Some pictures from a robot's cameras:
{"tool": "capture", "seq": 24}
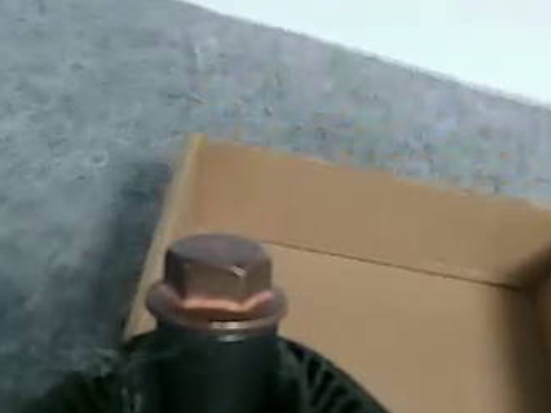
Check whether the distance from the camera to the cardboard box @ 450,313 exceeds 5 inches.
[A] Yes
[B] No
[A] Yes

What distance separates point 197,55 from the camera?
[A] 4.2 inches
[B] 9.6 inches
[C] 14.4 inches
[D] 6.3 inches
[C] 14.4 inches

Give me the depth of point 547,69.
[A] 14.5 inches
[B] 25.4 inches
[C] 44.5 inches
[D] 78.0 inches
[A] 14.5 inches

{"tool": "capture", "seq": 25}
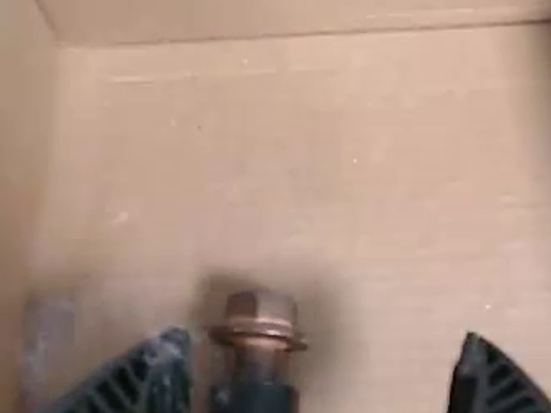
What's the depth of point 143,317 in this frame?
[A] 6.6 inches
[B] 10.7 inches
[A] 6.6 inches

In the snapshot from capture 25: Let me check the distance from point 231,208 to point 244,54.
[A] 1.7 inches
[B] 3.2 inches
[A] 1.7 inches

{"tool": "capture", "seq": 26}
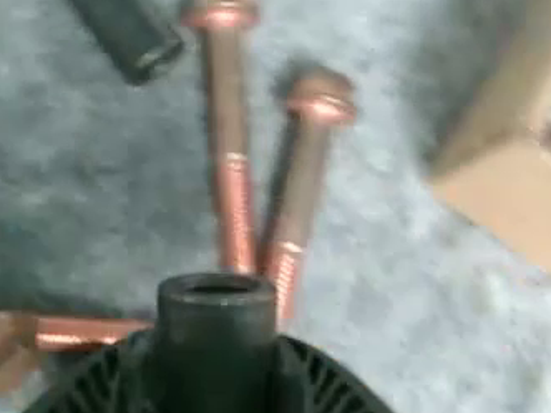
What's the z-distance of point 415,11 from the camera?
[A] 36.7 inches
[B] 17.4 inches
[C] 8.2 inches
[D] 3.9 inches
[C] 8.2 inches

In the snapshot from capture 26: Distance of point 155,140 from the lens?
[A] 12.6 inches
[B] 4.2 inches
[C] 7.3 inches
[C] 7.3 inches

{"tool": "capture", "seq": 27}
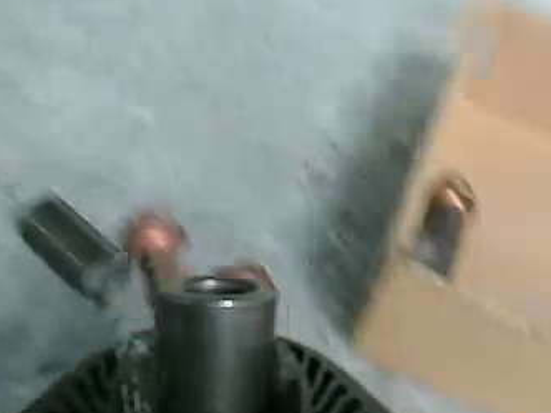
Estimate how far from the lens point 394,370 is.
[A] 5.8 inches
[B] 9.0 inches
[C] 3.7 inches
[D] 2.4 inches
[B] 9.0 inches

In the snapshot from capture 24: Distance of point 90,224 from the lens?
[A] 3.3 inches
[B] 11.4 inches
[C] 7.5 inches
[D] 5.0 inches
[B] 11.4 inches

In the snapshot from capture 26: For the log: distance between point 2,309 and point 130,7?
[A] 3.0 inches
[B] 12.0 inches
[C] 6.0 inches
[A] 3.0 inches

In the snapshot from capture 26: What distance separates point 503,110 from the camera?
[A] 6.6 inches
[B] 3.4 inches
[A] 6.6 inches

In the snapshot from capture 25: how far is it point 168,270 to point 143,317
0.5 inches.

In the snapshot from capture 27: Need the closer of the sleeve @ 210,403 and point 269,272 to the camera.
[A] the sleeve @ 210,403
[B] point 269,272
[A] the sleeve @ 210,403

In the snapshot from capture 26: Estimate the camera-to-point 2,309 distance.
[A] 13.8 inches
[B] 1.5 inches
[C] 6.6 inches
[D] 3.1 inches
[C] 6.6 inches

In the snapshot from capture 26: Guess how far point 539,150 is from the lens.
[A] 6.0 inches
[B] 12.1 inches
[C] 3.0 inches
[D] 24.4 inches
[A] 6.0 inches

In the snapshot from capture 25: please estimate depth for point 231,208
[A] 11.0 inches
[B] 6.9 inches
[B] 6.9 inches

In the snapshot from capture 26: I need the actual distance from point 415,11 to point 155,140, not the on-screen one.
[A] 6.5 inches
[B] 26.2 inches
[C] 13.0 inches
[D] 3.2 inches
[D] 3.2 inches

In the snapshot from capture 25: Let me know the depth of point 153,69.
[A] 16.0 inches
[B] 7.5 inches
[B] 7.5 inches

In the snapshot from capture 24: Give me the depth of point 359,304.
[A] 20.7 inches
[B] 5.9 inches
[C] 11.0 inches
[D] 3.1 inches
[C] 11.0 inches

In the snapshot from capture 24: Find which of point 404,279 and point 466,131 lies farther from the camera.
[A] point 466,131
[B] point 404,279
[A] point 466,131

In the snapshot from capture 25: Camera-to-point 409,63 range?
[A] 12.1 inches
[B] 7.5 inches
[B] 7.5 inches

